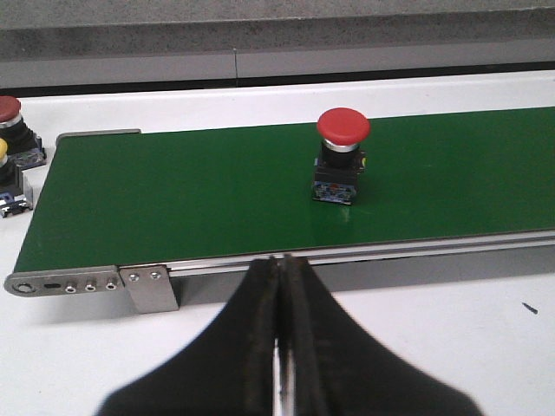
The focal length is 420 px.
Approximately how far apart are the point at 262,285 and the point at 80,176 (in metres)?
0.322

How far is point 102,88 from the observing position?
0.568 meters

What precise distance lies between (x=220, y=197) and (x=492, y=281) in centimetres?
25.3

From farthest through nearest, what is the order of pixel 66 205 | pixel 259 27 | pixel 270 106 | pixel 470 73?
pixel 470 73 > pixel 270 106 > pixel 259 27 > pixel 66 205

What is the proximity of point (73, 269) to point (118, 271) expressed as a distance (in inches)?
1.23

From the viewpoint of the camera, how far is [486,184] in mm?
368

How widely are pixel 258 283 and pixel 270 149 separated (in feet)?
0.995

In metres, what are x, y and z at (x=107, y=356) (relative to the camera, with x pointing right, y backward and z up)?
(-0.133, -0.336, -0.132)

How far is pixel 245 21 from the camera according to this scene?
505 mm

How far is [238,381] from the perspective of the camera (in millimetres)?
63

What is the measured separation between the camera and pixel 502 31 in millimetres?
549

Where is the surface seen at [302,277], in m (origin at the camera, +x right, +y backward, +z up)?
(0.006, -0.103, -0.022)

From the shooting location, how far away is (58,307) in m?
0.363

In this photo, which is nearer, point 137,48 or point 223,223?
point 223,223

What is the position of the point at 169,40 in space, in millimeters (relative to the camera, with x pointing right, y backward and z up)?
(-131, -515, 179)

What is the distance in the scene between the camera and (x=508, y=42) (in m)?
0.575

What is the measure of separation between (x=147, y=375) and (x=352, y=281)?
0.335 meters

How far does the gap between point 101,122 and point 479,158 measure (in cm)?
42.5

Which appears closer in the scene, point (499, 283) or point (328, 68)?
point (499, 283)

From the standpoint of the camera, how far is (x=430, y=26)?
0.533 meters

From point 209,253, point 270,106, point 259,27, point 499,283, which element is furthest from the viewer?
point 270,106

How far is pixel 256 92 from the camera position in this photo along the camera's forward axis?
0.572 m

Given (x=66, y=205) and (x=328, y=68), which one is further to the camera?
(x=328, y=68)
